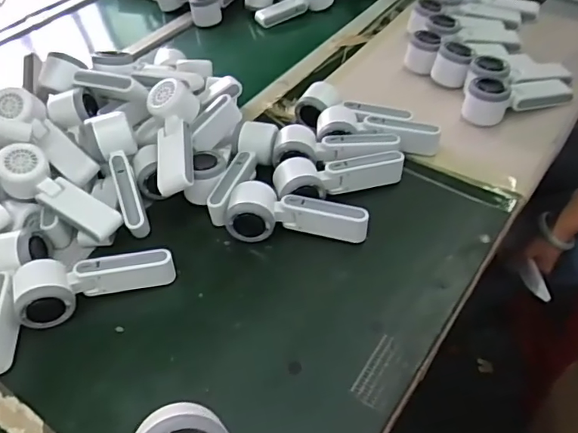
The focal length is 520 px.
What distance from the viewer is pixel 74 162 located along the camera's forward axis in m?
0.664

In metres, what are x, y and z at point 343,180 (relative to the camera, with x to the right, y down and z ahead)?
(0.069, -0.046, 0.661)

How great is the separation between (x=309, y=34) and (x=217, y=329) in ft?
2.349

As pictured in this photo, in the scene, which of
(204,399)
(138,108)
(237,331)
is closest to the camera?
(204,399)

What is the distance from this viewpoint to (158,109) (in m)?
0.668

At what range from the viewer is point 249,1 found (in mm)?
1062

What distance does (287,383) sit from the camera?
1.618ft

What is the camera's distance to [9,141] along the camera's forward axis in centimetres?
62.5

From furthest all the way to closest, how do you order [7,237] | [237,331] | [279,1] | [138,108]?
[279,1]
[138,108]
[7,237]
[237,331]

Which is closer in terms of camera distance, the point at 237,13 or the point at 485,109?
the point at 485,109

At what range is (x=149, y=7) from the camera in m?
1.236

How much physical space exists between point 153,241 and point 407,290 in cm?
31.8

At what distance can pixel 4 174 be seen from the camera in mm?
615

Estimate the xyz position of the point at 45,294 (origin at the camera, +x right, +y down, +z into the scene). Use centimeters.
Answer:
(-25.5, 8.2, 54.4)

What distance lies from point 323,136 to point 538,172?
0.945ft

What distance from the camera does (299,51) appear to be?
106.3cm

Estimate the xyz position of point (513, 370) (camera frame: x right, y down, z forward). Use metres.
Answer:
(0.515, 0.353, 1.190)

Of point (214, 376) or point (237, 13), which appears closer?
point (214, 376)

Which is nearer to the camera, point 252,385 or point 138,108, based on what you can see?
point 252,385

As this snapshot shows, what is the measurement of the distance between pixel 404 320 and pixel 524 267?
39.8 cm

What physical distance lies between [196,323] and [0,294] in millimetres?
208

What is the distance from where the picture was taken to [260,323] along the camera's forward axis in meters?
0.543

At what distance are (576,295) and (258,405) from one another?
752 mm
